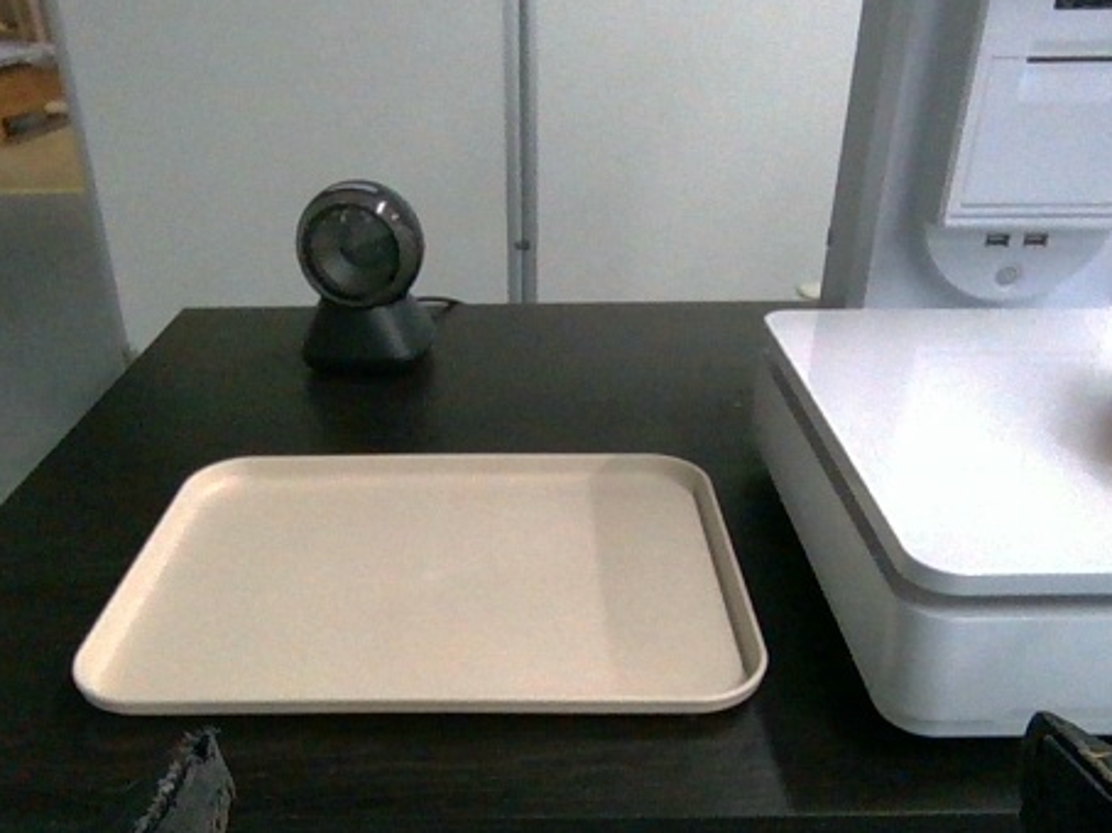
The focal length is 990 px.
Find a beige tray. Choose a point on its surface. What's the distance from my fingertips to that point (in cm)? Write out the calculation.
Where the fingertips would meet: pixel (617, 749), depth ≈ 10.0 cm
Beige tray: pixel (319, 584), depth ≈ 49.8 cm
Ahead = object depth − fingertip depth = 49.8 − 10.0 = 39.8 cm
Right of the fingertips ≈ -11.6 cm
Down from the fingertips ≈ 0.6 cm
Distance = √(ahead² + right² + down²) = √(39.8² + (-11.6)² + 0.6²) = 41.5 cm
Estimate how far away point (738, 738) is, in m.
0.40
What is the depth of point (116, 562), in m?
0.52
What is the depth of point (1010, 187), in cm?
57.9
